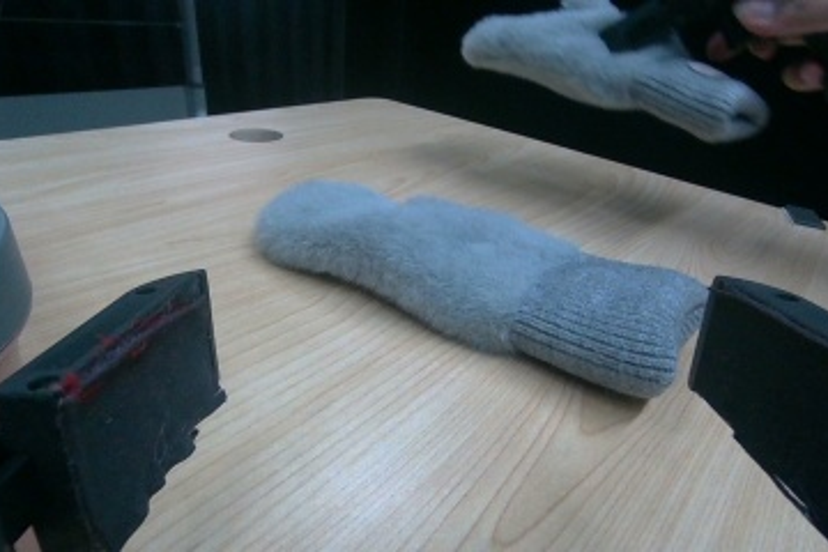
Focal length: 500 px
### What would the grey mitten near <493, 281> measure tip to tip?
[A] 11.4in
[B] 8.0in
B

